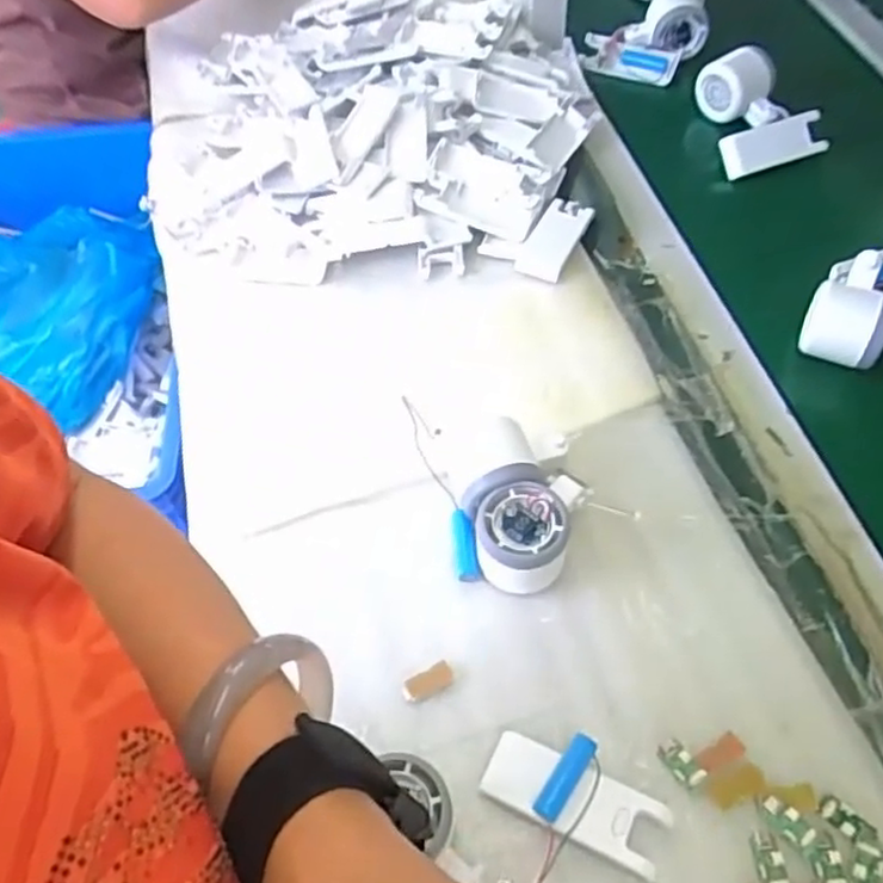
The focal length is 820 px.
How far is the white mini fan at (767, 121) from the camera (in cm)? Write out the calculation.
Edges: (734, 49), (781, 165)
True size ≈ 12.7 cm
Apparent size = √((781 - 734)² + (165 - 49)²) = 125 px
Distance = focal length × true size / apparent size = 820 × 12.7 / 125 = 83.3 cm
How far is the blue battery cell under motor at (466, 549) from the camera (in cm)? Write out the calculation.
Edges: (457, 508), (469, 582)
True size ≈ 5.0 cm
Apparent size = √((469 - 457)² + (582 - 508)²) = 75 px
Distance = focal length × true size / apparent size = 820 × 5.0 / 75 = 54.7 cm
